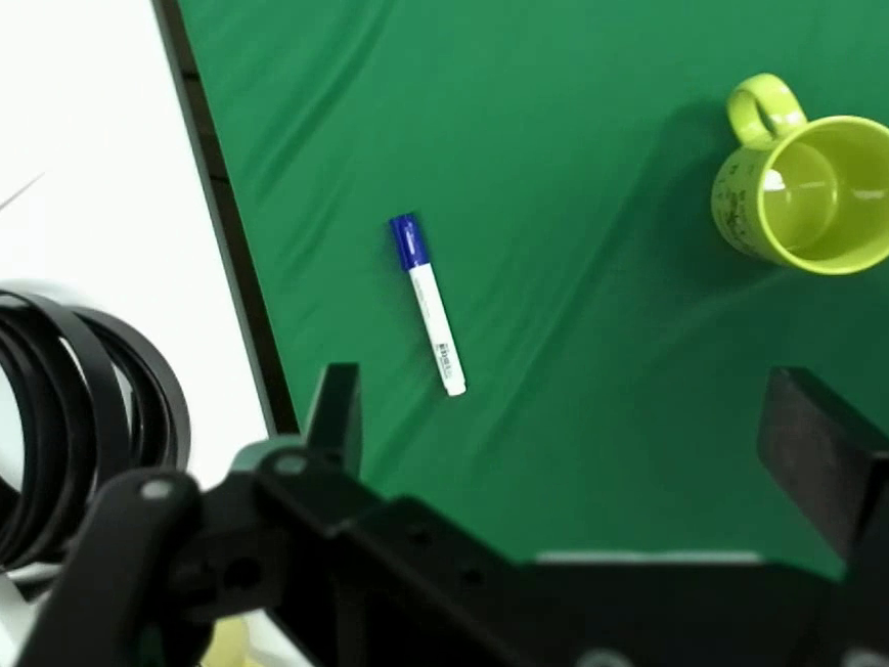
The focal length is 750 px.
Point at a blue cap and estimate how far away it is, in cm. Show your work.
Location: (414, 258)
Edge pixels: (400, 215), (416, 266)
Apparent size = √((416 - 400)² + (266 - 215)²) = 53 px
Physical size ≈ 3.7 cm
Distance from the camera = focal length · physical size / apparent size = 750 · 3.7 / 53 = 52.4 cm
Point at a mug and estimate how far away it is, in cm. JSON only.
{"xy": [818, 181], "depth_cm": 48.9}
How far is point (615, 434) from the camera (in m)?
0.532
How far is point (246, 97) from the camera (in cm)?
52.2
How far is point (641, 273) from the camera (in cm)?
51.4
